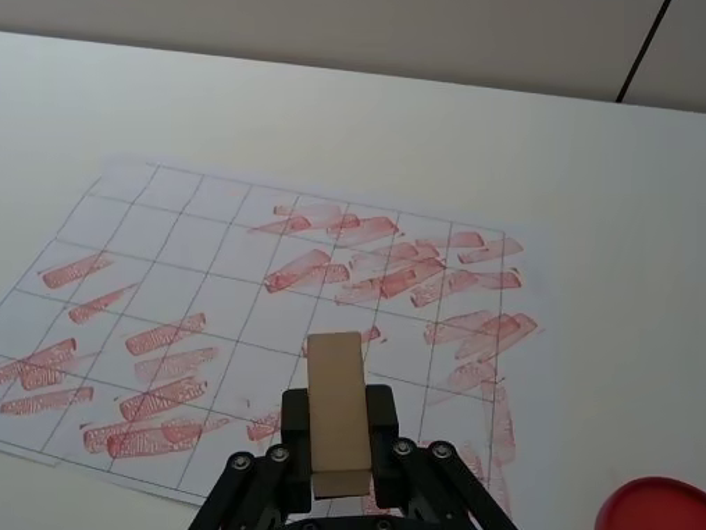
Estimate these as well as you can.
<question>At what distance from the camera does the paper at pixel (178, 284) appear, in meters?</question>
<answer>0.301m.</answer>
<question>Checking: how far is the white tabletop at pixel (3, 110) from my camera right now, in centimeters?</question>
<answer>Roughly 38.7cm.</answer>
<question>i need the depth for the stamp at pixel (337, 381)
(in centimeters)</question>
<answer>It's roughly 15.8cm from the lens.</answer>
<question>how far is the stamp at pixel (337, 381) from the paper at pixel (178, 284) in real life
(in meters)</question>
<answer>Just about 0.172m.</answer>
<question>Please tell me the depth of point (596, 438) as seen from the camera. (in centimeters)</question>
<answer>26.3cm.</answer>
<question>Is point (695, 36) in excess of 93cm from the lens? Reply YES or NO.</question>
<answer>NO.</answer>
